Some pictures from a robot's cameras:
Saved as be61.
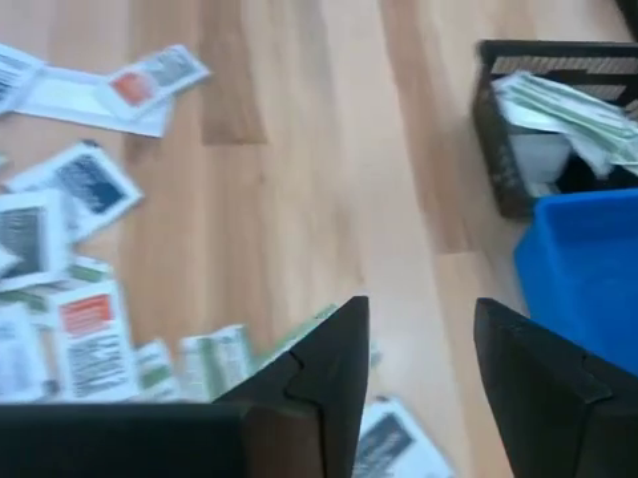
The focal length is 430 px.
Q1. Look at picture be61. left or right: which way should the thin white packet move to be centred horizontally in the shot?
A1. right

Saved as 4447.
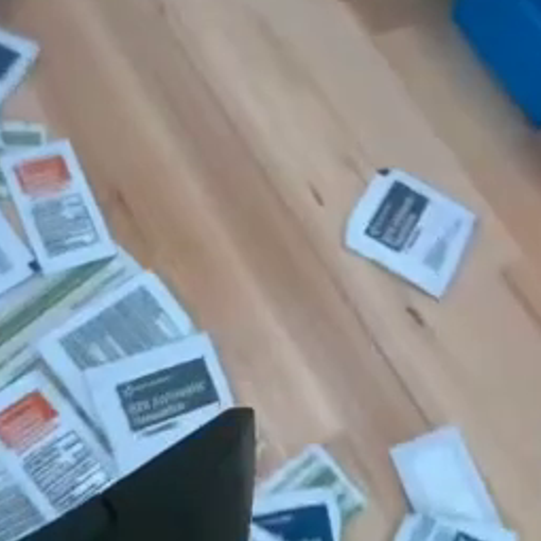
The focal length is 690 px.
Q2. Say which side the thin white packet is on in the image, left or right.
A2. right

